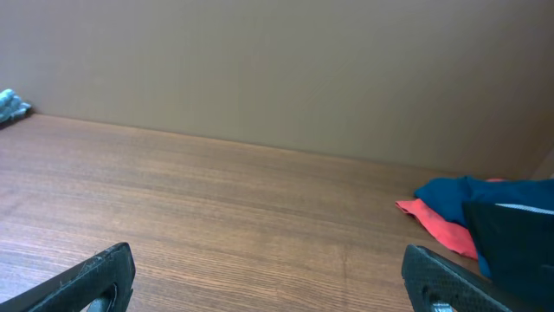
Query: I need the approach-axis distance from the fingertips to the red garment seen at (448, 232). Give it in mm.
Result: To be level with the red garment seen at (448, 232), the gripper must still advance 260 mm.
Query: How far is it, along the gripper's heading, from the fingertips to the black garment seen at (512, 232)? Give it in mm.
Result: Counting only the direction the gripper points, the black garment seen at (512, 232) is ahead of the jaw tips by 216 mm.
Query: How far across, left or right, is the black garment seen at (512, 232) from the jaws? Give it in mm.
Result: The lateral move that lines the hand up with the black garment seen at (512, 232) is 307 mm right.
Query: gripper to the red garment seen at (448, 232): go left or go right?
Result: To line up with the red garment seen at (448, 232), the gripper must shift right.
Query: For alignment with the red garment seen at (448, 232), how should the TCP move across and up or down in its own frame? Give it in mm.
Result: The in-plane displacement from the gripper axis to the red garment seen at (448, 232) amounts to 258 mm right and 205 mm down.
